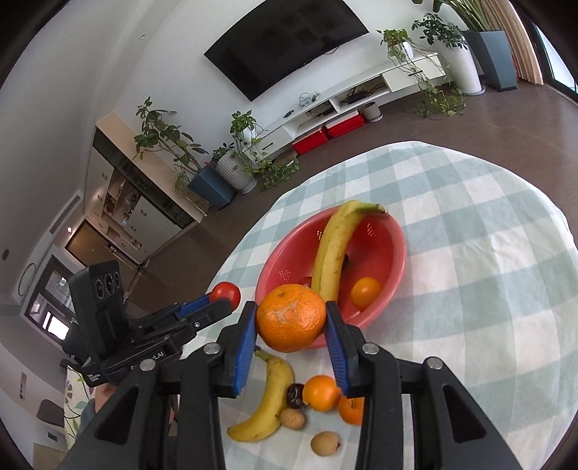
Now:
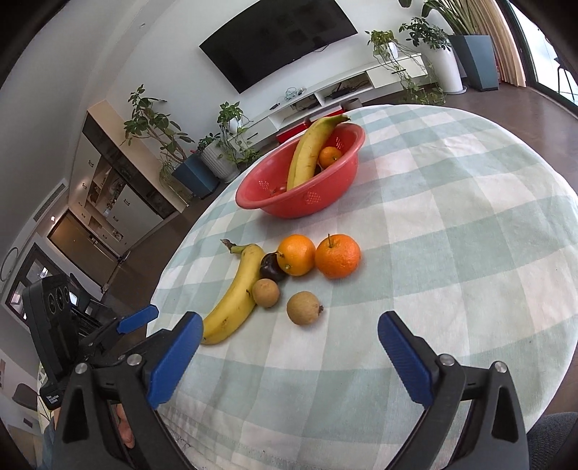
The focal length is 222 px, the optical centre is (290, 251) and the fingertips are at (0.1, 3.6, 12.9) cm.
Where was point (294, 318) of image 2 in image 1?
[317, 452]
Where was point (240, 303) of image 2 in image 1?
[269, 424]
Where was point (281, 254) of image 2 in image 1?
[307, 396]
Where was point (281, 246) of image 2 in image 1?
[307, 389]
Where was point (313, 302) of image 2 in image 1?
[333, 444]
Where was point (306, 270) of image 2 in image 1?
[330, 408]
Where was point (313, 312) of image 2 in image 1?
[331, 451]
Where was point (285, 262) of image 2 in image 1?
[311, 403]
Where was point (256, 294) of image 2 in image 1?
[284, 421]
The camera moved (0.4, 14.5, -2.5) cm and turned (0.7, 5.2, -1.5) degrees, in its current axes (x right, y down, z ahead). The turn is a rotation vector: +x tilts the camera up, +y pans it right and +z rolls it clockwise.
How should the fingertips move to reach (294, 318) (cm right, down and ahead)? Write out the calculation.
Match in image 1: (317, 452)
Lens distortion: too large to triangulate
Estimated depth ≈ 17.2 cm
Right of the camera ≈ 0.4 cm
Down from the camera ≈ 5.4 cm
From the fingertips = (right, down, depth) - fingertips = (0.4, 5.4, 17.2) - (0.1, 3.6, 12.9) = (0.3, 1.8, 4.3) cm
If I closed now, would that point be between the fingertips? no
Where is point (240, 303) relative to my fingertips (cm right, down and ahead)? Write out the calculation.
Match in image 1: (269, 424)
Lens distortion: too large to triangulate
Estimated depth ≈ 21.4 cm
Right of the camera ≈ -5.0 cm
Down from the camera ≈ 5.3 cm
From the fingertips = (right, down, depth) - fingertips = (-5.0, 5.3, 21.4) - (0.1, 3.6, 12.9) = (-5.1, 1.7, 8.5) cm
If I closed now, would that point be between the fingertips? no
